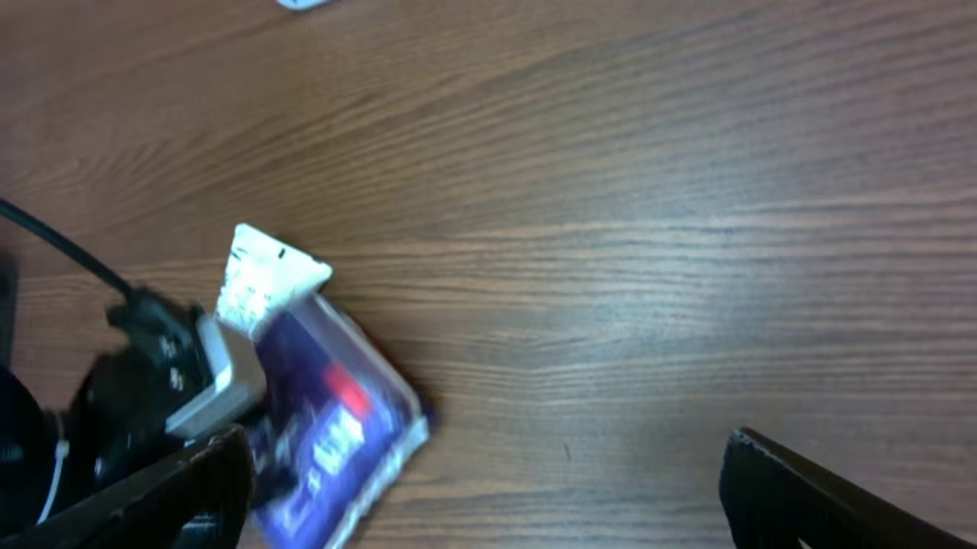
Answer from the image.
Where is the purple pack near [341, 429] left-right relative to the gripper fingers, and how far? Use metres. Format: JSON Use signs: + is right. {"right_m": -0.086}
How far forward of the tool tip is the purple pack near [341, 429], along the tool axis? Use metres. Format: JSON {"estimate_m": 0.158}
